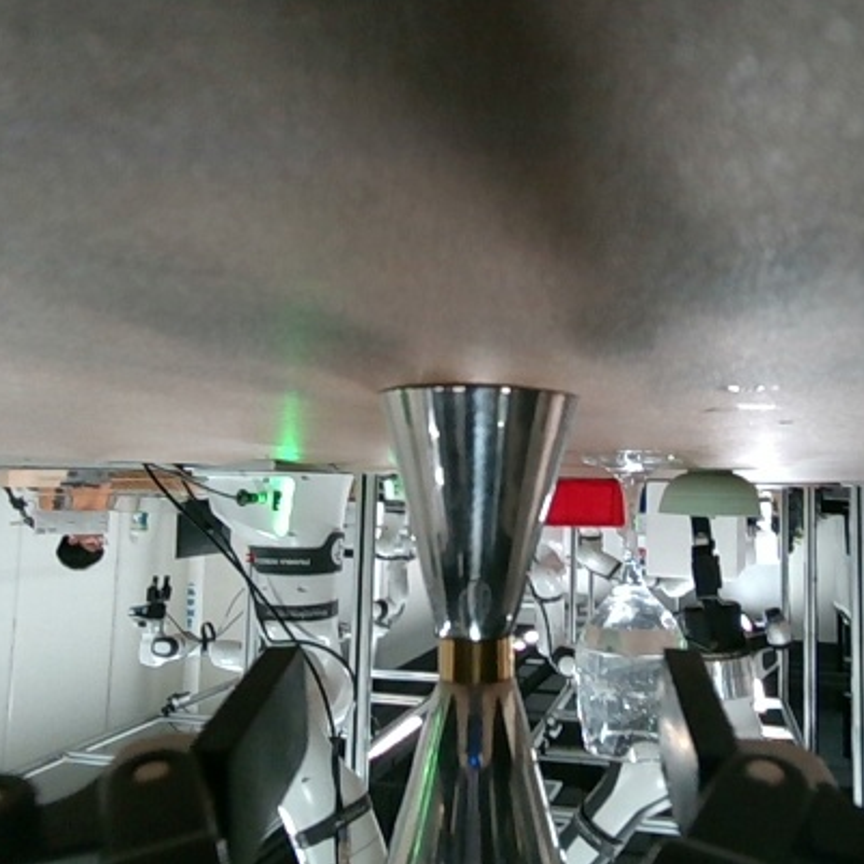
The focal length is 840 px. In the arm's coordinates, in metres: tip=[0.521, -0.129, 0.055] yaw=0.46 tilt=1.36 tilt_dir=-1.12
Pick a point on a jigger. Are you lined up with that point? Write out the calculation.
Jigger: pixel (472, 625)
Going straight down, the gripper lands at: (480, 646)
Gap right in the image: about -0.001 m
Gap up in the image: about 0.004 m
Image right, in the arm's axes = (cos(yaw), sin(yaw)) = (cos(0.46), sin(0.46)) = (0.896, 0.444)
Image up, in the arm's axes = (-sin(yaw), cos(yaw)) = (-0.444, 0.896)
Move = gap right * image right + gap up * image up = -0.001 * (0.896, 0.444) + 0.004 * (-0.444, 0.896) = (-0.003, 0.003) m
Target = tip + move = (0.521, -0.129) + (-0.003, 0.003) = (0.518, -0.126) m
Length of the move = sqrt((-0.003)^2 + 0.003^2) = 0.004 m
Lined up (within 0.02 m)? 0.004 < 0.02, so yes
